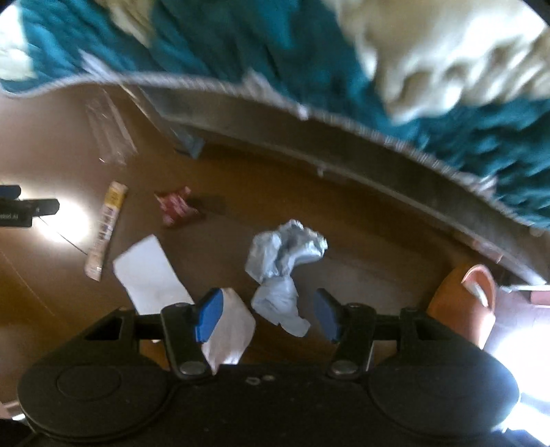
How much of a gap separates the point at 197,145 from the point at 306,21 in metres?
0.288

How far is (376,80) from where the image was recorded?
0.081m

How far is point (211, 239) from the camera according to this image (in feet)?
1.054

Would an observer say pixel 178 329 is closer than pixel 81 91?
Yes

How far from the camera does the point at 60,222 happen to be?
1.131 feet

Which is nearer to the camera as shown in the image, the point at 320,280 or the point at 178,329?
the point at 178,329

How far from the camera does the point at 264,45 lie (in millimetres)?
87

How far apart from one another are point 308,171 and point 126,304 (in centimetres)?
31.5

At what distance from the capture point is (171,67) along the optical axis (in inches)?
5.06

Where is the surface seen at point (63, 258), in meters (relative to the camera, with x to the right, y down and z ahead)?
(-0.358, 0.047, 0.332)

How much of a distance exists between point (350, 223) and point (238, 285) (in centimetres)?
16.1

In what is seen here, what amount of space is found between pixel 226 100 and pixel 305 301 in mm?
240

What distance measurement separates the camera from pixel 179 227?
0.326 metres

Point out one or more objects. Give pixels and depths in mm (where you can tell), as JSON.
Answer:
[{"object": "folded white napkin", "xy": [230, 330], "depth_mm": 274}, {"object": "teal-and-cream knitted blanket", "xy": [447, 69]}, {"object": "crumpled pale-blue tissue", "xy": [282, 264], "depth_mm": 267}, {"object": "flat white paper sheet", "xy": [148, 271], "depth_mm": 312}]

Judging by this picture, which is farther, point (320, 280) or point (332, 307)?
point (320, 280)

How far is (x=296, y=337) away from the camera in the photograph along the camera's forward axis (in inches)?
11.57

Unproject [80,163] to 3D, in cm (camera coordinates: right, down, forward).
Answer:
(-35.2, -12.5, 36.4)

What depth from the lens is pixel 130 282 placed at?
0.307m
